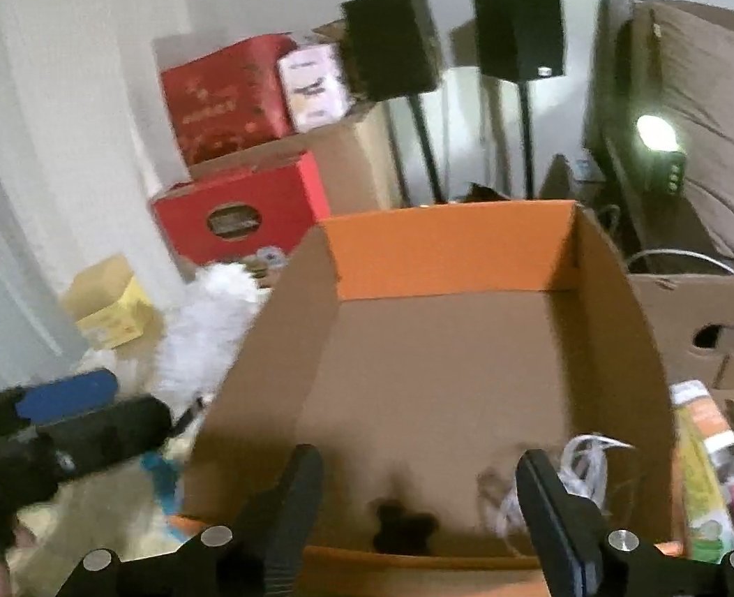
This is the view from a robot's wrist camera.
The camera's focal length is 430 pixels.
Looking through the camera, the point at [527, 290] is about 39.3 cm away.
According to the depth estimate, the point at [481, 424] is 29.4 cm from the camera.
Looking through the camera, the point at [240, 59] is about 66.4 cm away.
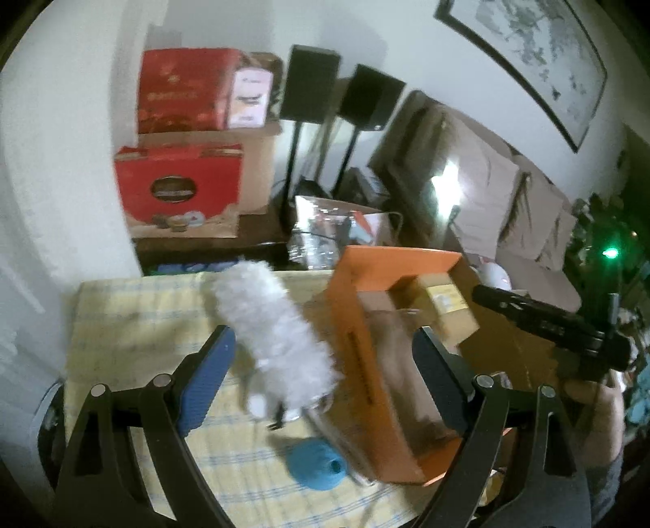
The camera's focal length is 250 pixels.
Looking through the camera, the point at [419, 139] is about 87.3 cm away.
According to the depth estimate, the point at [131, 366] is 22.2 cm from the camera.
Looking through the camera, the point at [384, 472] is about 19.9 cm away.
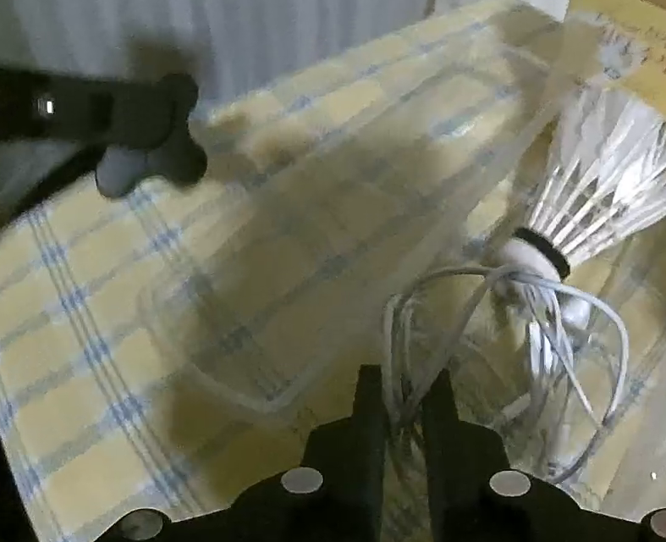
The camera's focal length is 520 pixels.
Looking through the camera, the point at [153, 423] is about 16.3 cm away.
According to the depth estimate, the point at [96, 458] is 15.5 cm from the camera.
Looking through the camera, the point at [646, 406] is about 15.1 cm away.
